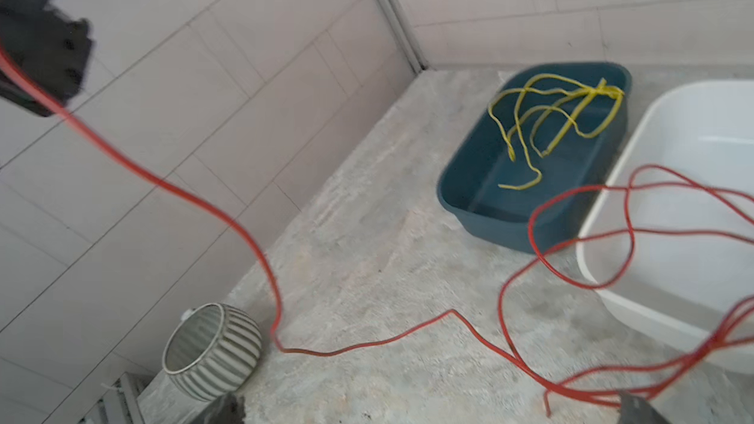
If this image were displayed normally, would the striped cup show up on the left or right half?
left
Which side of the frame should the arm head for if it wants to avoid the striped cup: left or right?
right
